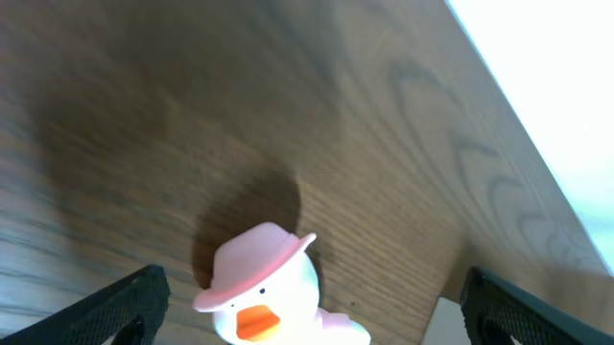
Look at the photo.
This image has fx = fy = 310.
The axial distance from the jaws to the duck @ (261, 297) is 0.025 m.
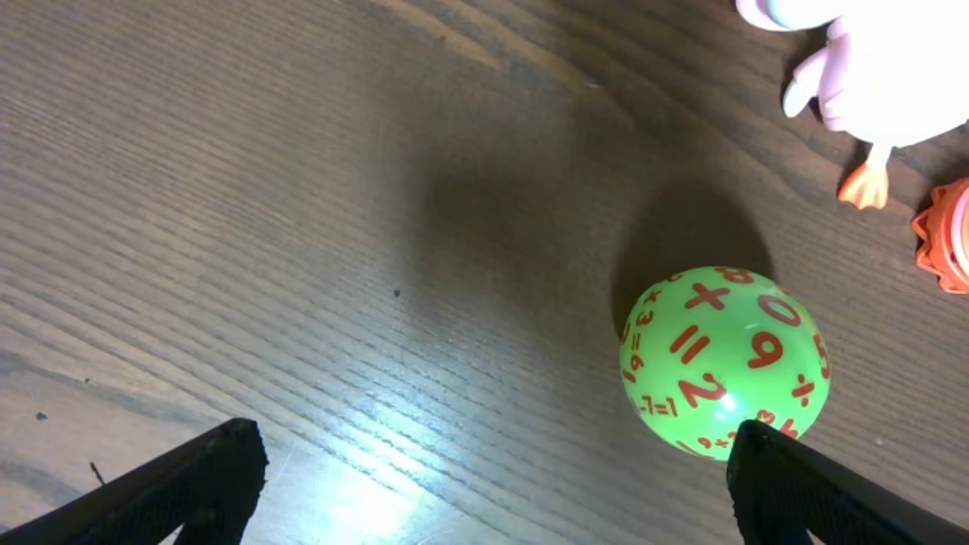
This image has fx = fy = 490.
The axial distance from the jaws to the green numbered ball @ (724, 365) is 0.047 m.
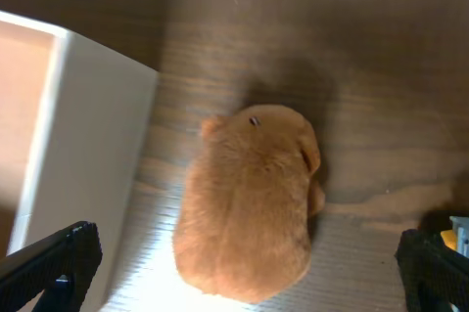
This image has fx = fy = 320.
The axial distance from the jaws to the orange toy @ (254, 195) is 0.058 m.
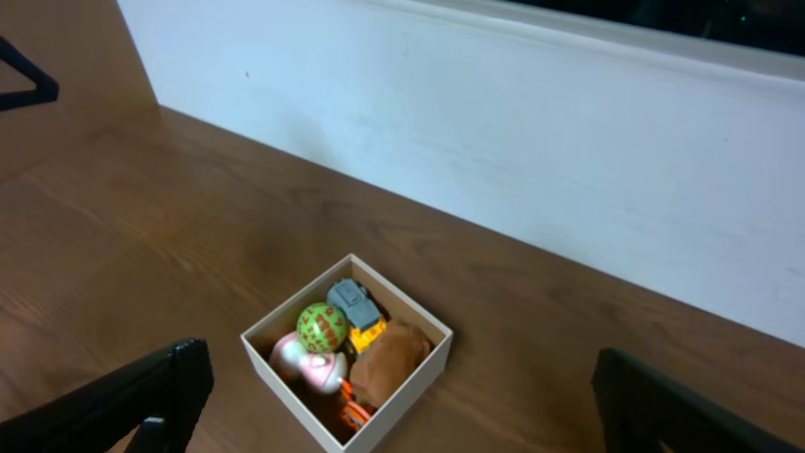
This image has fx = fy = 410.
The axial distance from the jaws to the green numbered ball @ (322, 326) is 0.350 m.
